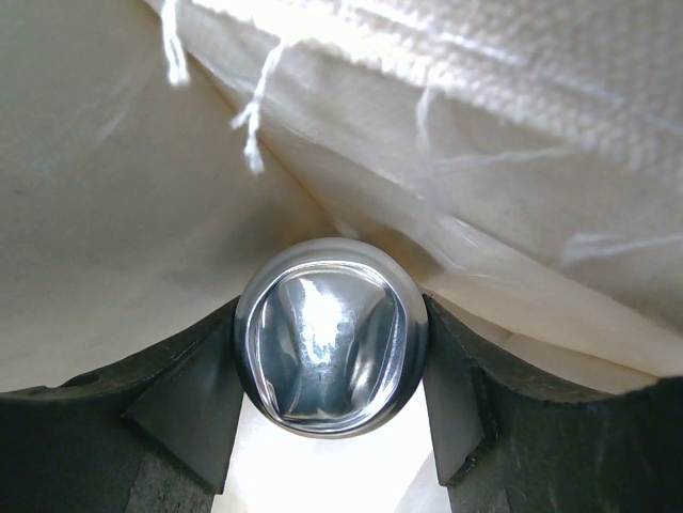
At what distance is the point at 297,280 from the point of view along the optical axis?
11.9 cm

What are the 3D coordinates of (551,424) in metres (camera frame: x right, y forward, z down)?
(0.024, 0.049, 0.020)

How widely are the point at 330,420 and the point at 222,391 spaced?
0.100 ft

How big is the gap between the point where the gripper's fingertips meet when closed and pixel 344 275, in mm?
33

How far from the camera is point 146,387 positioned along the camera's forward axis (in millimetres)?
75

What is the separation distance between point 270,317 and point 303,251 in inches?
0.83

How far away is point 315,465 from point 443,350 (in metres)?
0.176

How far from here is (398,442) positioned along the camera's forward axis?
0.808 feet

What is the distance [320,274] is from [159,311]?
0.062 meters

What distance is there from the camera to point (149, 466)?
76 millimetres

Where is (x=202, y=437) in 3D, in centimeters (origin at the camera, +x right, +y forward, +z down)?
(-3.6, 10.0, 4.4)

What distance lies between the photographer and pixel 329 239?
125 mm

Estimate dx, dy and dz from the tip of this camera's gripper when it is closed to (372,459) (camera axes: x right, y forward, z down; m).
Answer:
(0.019, 0.096, 0.101)

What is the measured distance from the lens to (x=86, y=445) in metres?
0.058

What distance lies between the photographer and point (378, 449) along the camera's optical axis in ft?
0.807

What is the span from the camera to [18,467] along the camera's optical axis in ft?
0.167

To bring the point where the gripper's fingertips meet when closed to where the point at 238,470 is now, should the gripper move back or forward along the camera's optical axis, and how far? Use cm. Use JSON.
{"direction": "forward", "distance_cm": 9.8}

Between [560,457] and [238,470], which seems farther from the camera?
[238,470]

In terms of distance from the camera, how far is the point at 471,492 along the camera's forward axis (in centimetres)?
8.4

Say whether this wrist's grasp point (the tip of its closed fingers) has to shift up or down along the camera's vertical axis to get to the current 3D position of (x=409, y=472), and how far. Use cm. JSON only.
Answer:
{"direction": "down", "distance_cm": 10.9}

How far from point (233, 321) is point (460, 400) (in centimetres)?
6.8

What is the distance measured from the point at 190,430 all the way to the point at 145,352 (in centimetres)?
2.0

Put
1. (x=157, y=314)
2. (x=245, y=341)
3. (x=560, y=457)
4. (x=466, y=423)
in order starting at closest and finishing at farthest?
1. (x=560, y=457)
2. (x=466, y=423)
3. (x=245, y=341)
4. (x=157, y=314)

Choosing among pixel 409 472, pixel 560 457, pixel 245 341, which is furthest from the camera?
pixel 409 472

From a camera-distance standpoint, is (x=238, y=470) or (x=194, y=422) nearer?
(x=194, y=422)

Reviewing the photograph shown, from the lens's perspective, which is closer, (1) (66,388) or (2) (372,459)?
(1) (66,388)

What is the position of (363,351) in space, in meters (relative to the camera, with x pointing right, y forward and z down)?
(0.004, 0.116, 0.026)
